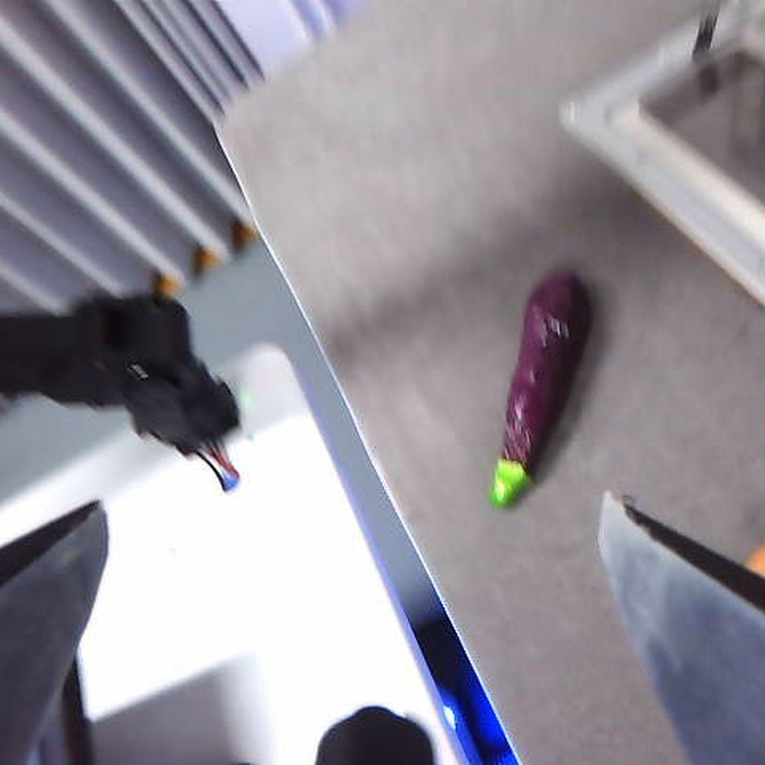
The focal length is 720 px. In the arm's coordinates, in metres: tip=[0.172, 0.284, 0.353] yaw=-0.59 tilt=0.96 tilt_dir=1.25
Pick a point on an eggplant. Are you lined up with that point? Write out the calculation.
Eggplant: pixel (539, 381)
Spot straight below the gripper: (577, 731)
Offset right in the picture ~ 0.008 m, after correcting for the viewing angle (in raw pixels, the point is left of the landing spot)
Offset up in the picture ~ 0.202 m
Picture right, in the arm's axes = (cos(yaw), sin(yaw)) = (cos(-0.59), sin(-0.59)) = (0.831, -0.556)
Picture up, in the arm's axes = (-sin(yaw), cos(yaw)) = (0.556, 0.831)
Move = offset right * picture right + offset up * picture up = 0.008 * (0.831, -0.556) + 0.202 * (0.556, 0.831) = (0.119, 0.163) m
Goal = tip + move = (0.172, 0.284) + (0.119, 0.163) = (0.291, 0.447) m
Length of the move = sqrt(0.119**2 + 0.163**2) = 0.202 m
Lined up (within 0.02 m)? 0.202 >= 0.02, so no
